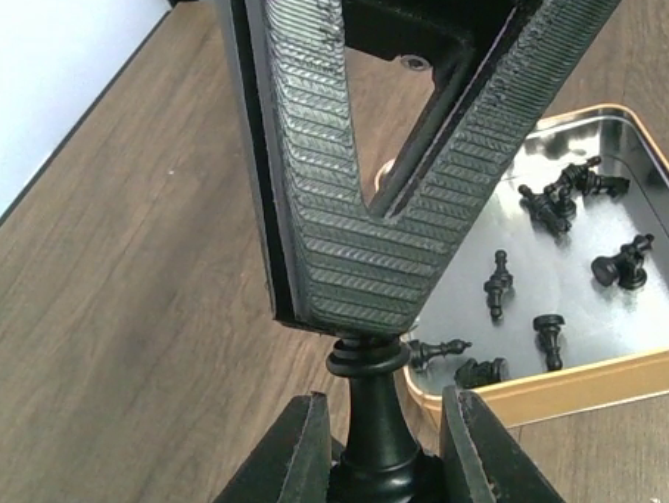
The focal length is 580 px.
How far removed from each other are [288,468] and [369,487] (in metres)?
0.020

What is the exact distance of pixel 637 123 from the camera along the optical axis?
35.8 cm

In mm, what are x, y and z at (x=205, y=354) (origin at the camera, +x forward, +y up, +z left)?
(430, -74, 92)

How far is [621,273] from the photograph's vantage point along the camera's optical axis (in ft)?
1.151

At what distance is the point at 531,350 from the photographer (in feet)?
1.149

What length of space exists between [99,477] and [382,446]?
14.65 inches

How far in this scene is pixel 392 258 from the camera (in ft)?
0.250

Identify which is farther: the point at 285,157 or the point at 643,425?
the point at 643,425

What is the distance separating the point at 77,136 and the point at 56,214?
4.70 inches

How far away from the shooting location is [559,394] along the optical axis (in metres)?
0.304

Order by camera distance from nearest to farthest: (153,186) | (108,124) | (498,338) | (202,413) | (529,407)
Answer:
(529,407)
(498,338)
(202,413)
(153,186)
(108,124)

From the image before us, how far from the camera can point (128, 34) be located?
769 mm

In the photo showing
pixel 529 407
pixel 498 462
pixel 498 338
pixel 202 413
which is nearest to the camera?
pixel 498 462

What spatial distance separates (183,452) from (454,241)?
357 mm

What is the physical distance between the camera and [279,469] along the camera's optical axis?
2.73 inches

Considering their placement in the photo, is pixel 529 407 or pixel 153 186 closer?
pixel 529 407

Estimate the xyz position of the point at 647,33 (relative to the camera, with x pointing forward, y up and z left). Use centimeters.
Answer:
(48.2, 19.5, -28.0)

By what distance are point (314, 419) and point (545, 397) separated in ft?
0.836

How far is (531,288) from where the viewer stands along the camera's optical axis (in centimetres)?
37.4

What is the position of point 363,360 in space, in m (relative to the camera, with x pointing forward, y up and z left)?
(0.082, -0.015, -0.004)

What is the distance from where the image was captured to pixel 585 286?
362 millimetres

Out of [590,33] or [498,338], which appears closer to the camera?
[590,33]

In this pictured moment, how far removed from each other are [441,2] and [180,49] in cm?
66.9
